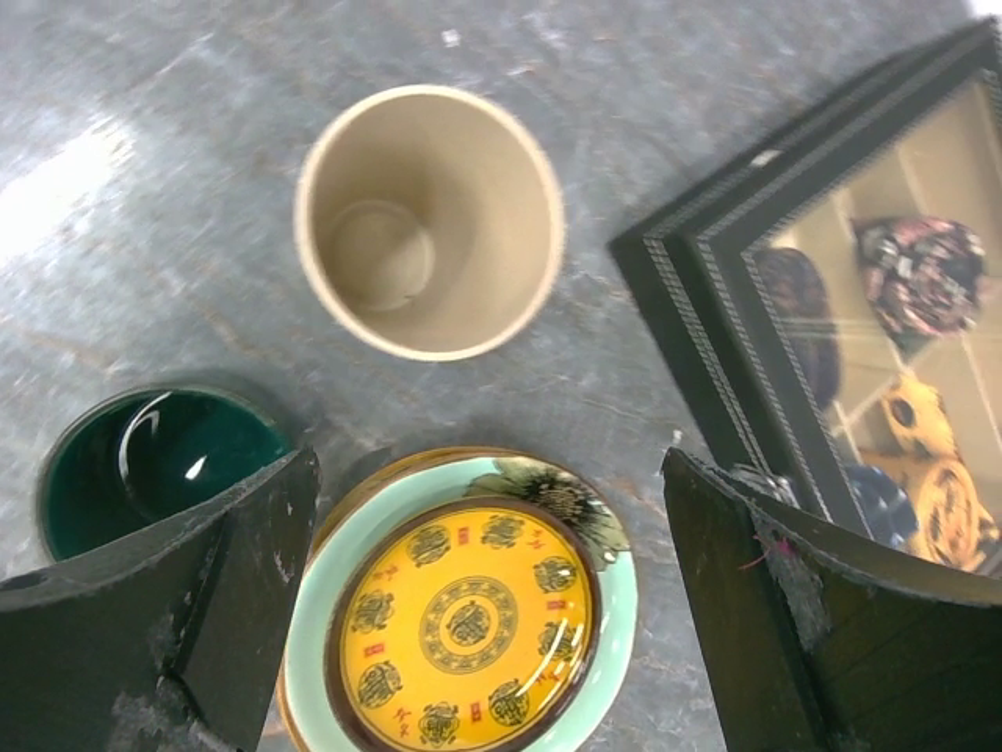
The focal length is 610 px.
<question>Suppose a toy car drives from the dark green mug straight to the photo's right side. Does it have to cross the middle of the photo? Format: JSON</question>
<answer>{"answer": "yes"}</answer>
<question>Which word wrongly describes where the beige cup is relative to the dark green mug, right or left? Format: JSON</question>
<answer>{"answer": "left"}</answer>
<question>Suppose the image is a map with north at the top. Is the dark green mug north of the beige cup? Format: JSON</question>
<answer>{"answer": "no"}</answer>
